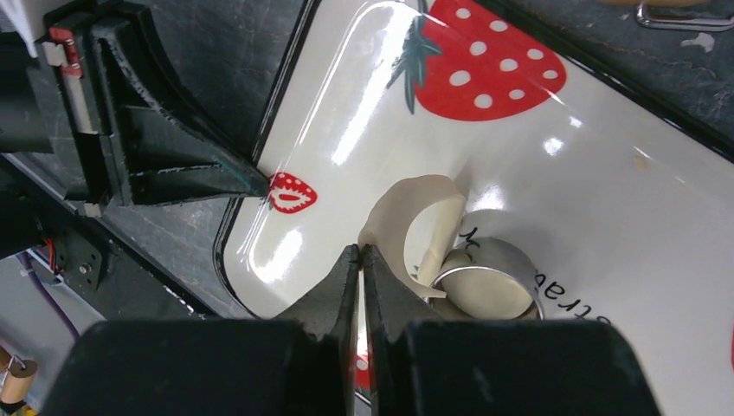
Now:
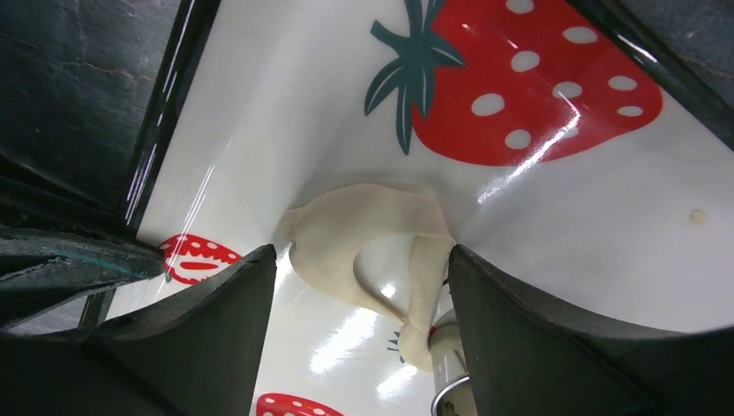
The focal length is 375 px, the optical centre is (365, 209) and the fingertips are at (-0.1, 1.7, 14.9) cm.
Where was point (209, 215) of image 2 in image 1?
[298, 158]
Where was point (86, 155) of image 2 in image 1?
[241, 121]
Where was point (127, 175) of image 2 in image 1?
[258, 125]
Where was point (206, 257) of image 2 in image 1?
[293, 191]
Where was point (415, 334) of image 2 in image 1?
[432, 260]
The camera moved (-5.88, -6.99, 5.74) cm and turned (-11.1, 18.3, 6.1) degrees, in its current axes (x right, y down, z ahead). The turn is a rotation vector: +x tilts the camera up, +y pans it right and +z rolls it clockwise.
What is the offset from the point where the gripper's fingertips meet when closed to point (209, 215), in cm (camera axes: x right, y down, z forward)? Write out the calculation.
In image 1: (298, 158)
Lens distortion: small
Corrected for the turn = (298, 158) rotated by (11.1, -18.3, -6.1) degrees = (144, 85)
Disparity in y = 85 - 215 = -130 px
Pixels from centre = 85 - 209 = -124 px
Depth = (focal length * move down - pixels from centre * move ahead) / disparity = (375 * (-6.99) - (-124) * 5.74) / (-130) = (-2621.25 - (-711.76)) / (-130) = -1909.49 / (-130) = 14.7 cm
Right of the camera = (x - centre x) * depth / focal length = (209 - 365) * 14.7 / 375 = -6.1 cm
Down from the camera = (y - centre y) * depth / focal length = (215 - 209) * 14.7 / 375 = 0.2 cm
From the fingertips = (right, down, depth) - fingertips = (-6.1, 0.2, 14.7) - (-0.1, 1.7, 14.9) = (-6.0, -1.5, -0.2) cm
Is that point where the fingertips would close? no
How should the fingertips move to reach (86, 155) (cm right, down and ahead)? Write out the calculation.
In image 1: (241, 121)
Lens distortion: small
Corrected for the turn = (241, 121) rotated by (11.1, -18.3, -6.1) degrees = (53, 38)
Disparity in y = 38 - 155 = -117 px
Pixels from centre = 38 - 209 = -171 px
Depth = (focal length * move down - pixels from centre * move ahead) / disparity = (375 * (-6.99) - (-171) * 5.74) / (-117) = (-2621.25 - (-981.54)) / (-117) = -1639.71 / (-117) = 14.0 cm
Right of the camera: about -10.6 cm
Down from the camera: about -2.0 cm
From the fingertips = (right, down, depth) - fingertips = (-10.6, -2.0, 14.0) - (-0.1, 1.7, 14.9) = (-10.5, -3.7, -0.9) cm
Is that point where the fingertips would close? no
